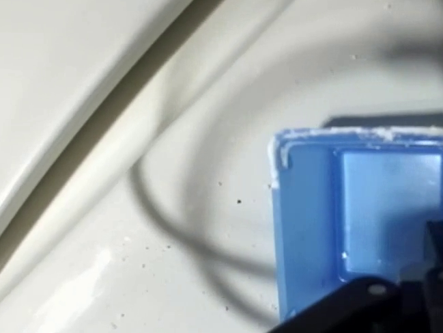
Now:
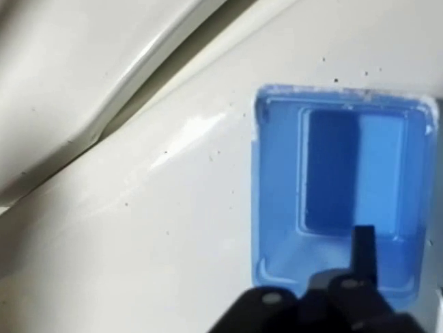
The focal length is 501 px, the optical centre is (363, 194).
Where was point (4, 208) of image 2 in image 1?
out of view
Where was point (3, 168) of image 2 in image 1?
out of view
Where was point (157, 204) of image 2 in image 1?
out of view
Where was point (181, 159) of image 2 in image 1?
out of view
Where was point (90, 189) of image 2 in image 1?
out of view
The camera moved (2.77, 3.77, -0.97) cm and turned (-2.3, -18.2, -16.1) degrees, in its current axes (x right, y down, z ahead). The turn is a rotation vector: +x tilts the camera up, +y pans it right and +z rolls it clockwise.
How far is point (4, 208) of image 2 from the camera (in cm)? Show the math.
Match in image 1: out of view, so can't triangulate
Depth by eye ≈ 25.3 cm
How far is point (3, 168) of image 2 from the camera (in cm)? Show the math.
Match in image 1: out of view, so can't triangulate
Depth by eye ≈ 25.0 cm
